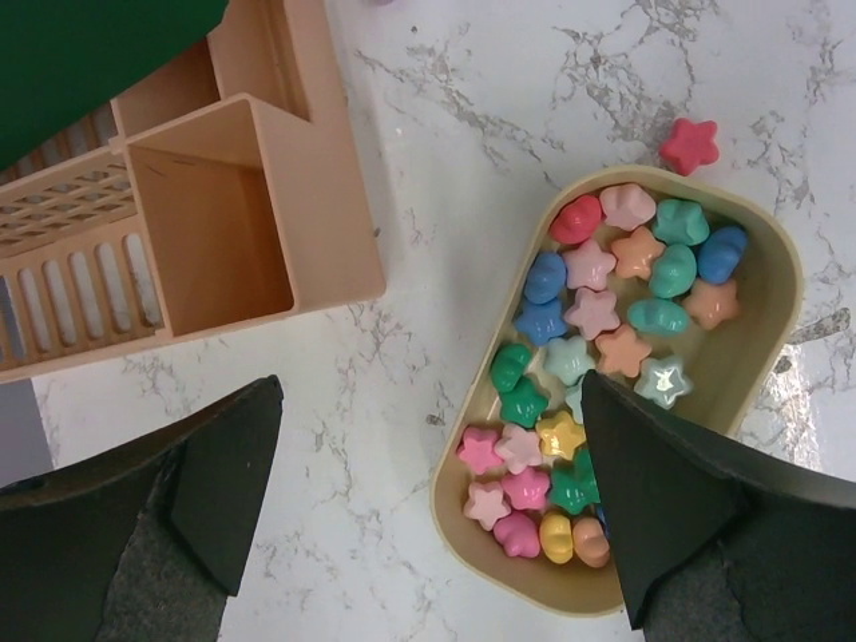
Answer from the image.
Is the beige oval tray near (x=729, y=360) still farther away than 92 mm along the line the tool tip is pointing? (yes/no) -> No.
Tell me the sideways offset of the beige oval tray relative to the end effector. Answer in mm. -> Right: 127 mm.
